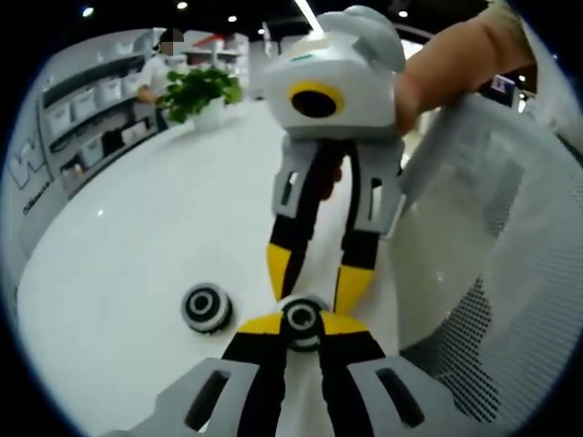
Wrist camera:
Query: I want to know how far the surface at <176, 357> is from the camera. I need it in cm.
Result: 10.8
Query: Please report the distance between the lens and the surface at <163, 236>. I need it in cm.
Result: 21.5
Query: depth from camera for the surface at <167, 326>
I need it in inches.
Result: 5.0
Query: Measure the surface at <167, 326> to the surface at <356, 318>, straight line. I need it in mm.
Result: 167
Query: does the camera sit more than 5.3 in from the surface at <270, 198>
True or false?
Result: True.
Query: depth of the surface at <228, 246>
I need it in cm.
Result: 20.0
